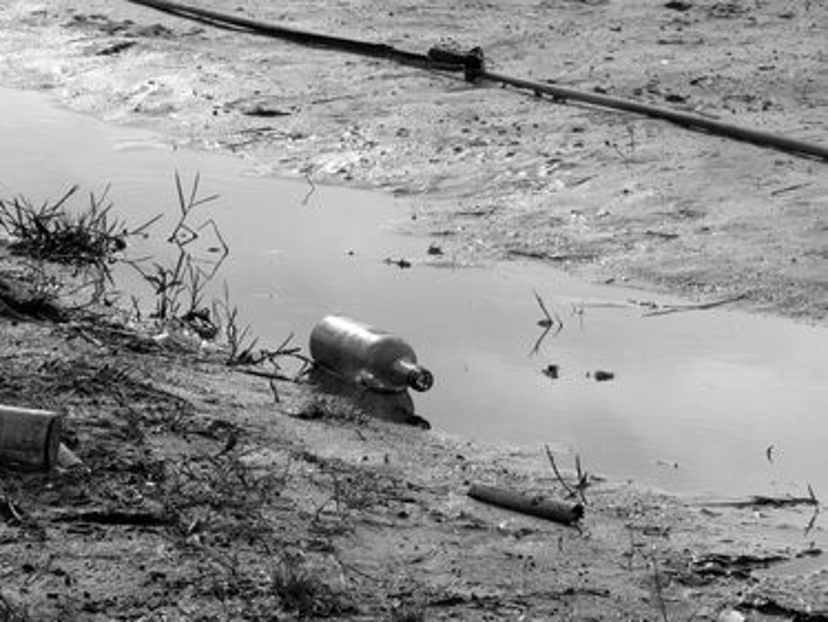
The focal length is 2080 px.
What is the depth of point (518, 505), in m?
5.055
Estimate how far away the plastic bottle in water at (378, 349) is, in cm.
607.8
